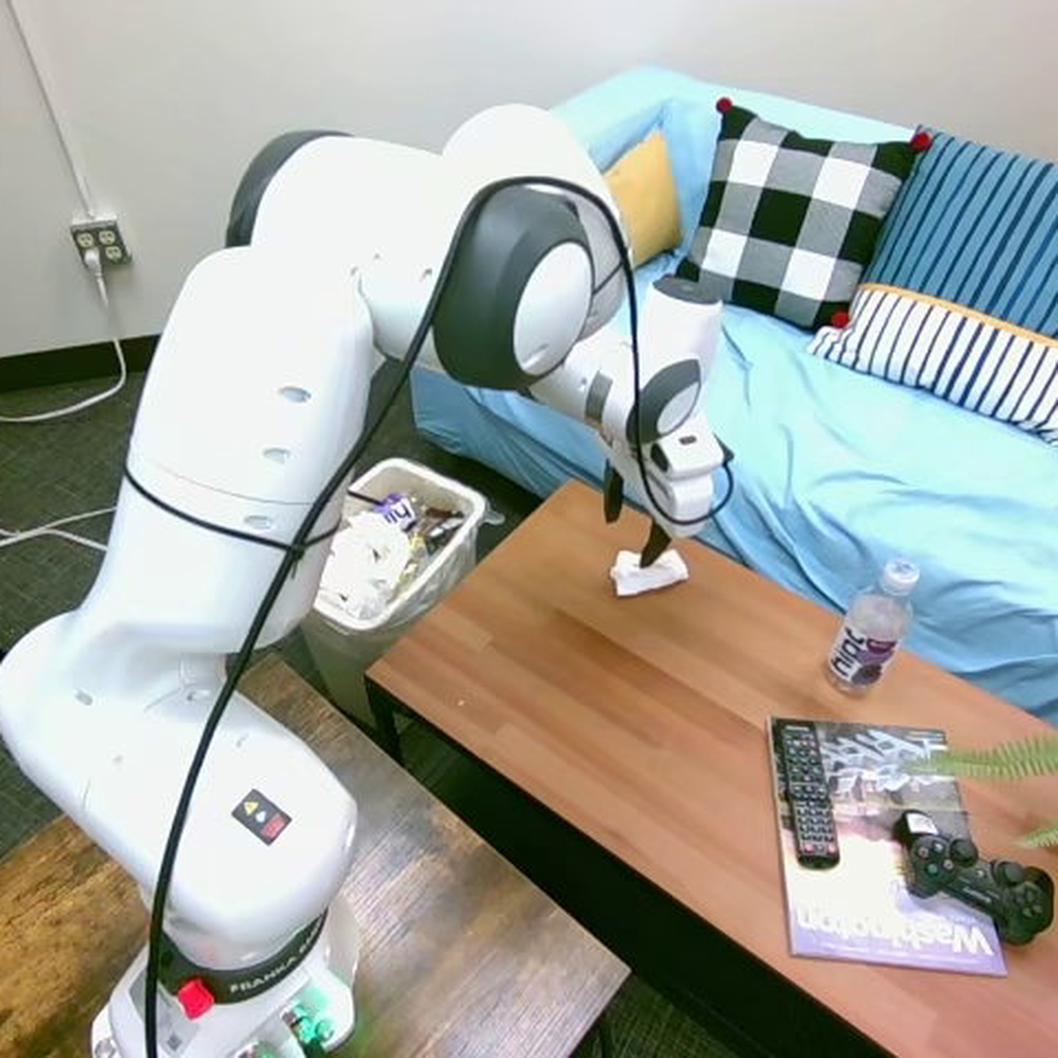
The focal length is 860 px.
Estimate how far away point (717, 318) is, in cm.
84.5
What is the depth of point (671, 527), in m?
0.943
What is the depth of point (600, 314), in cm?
61.1
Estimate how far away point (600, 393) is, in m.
0.813
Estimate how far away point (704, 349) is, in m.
0.852
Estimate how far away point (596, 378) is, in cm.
81.4
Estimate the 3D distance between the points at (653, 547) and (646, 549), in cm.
1.4
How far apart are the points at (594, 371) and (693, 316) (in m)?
0.111
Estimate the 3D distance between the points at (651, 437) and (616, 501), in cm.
26.2
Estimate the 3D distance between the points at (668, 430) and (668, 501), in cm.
12.3
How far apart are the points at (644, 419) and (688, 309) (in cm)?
11.8
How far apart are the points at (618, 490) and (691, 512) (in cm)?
15.9
